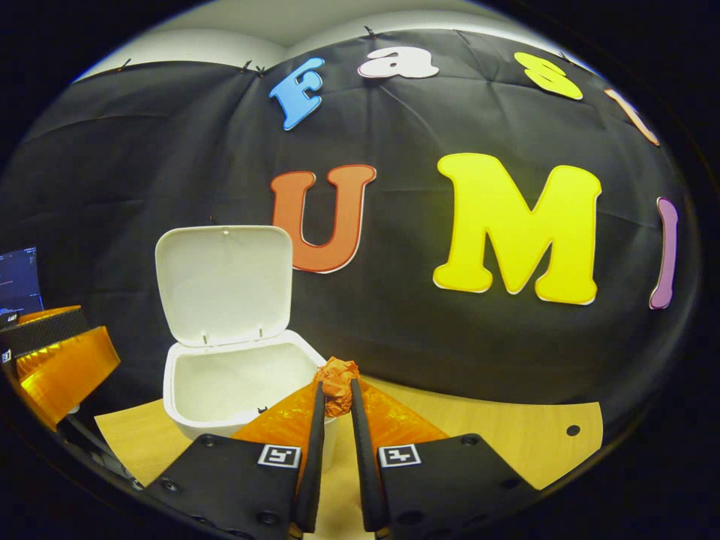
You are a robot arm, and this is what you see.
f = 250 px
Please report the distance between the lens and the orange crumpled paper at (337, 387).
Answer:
about 5 in
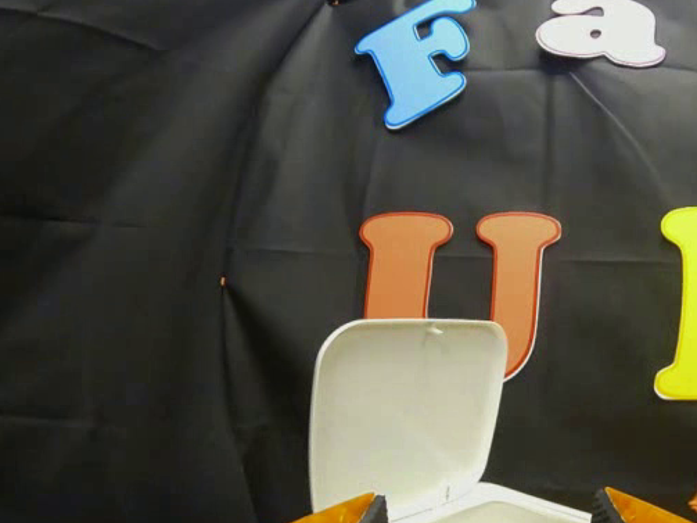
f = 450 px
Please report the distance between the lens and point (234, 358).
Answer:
about 30 in
